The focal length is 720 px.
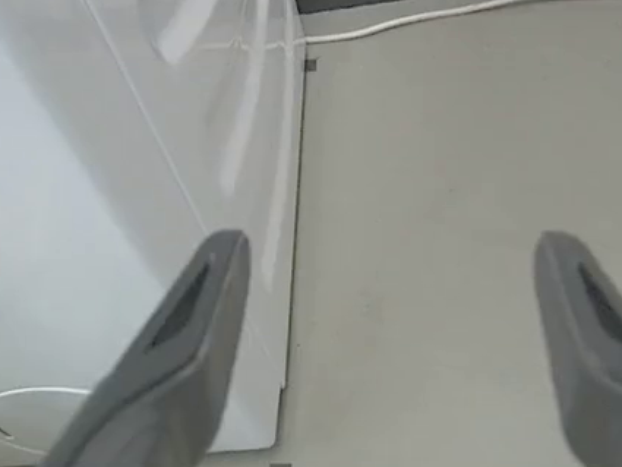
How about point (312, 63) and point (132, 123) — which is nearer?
point (132, 123)

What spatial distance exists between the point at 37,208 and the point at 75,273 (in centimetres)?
4.4

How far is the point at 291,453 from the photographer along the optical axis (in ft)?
1.704

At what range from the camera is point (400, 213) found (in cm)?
63.2

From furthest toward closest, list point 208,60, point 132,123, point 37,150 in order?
point 208,60
point 132,123
point 37,150

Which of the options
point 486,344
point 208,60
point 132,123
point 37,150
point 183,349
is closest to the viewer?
point 183,349

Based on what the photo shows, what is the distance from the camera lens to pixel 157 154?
1.104ft

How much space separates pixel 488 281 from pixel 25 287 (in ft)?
1.169

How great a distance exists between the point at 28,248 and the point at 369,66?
0.513 meters

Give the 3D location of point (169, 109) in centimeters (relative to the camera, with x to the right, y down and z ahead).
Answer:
(-6.9, -6.2, 35.8)

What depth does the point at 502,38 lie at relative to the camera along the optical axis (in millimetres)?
737

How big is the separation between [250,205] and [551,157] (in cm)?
29.6

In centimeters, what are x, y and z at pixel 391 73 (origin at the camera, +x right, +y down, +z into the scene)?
(8.4, -16.9, 74.2)

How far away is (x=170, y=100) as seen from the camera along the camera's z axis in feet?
1.177

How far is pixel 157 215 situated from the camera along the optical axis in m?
0.330

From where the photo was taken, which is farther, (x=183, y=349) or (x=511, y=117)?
(x=511, y=117)

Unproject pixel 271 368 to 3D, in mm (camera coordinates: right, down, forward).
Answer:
(-27, 92, 502)

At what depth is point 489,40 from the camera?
2.424 feet

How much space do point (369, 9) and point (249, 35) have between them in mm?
304

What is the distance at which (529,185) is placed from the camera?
61.8 cm

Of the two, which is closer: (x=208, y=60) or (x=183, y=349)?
(x=183, y=349)

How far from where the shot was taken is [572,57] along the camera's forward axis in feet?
2.279

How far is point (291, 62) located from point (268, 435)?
0.377m
